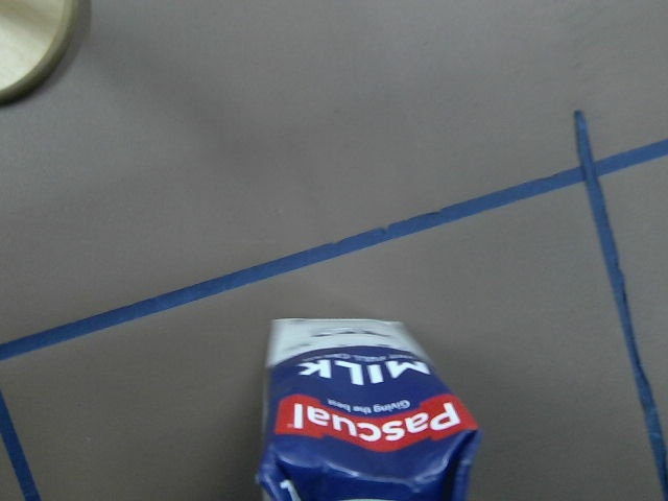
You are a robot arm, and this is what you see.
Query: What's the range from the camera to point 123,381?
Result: Roughly 30.9 centimetres.
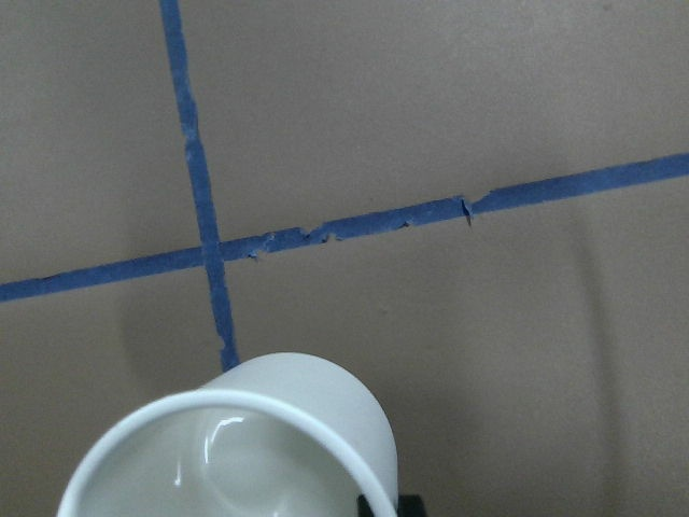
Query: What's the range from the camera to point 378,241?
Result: Roughly 23.7 centimetres.
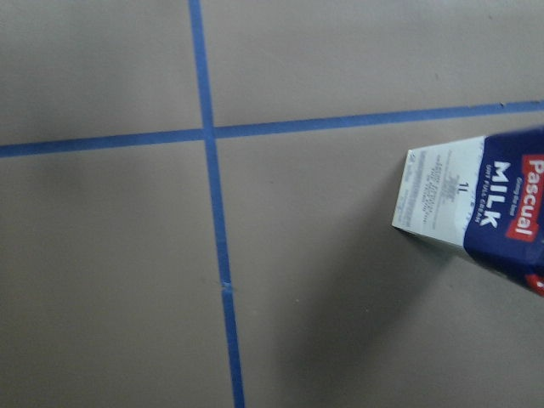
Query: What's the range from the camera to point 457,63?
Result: Roughly 34.9 centimetres.
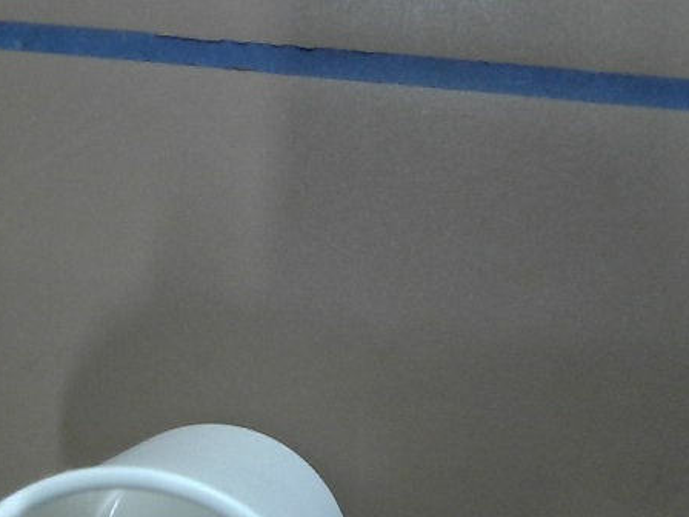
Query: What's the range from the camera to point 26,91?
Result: Roughly 24.2 centimetres.
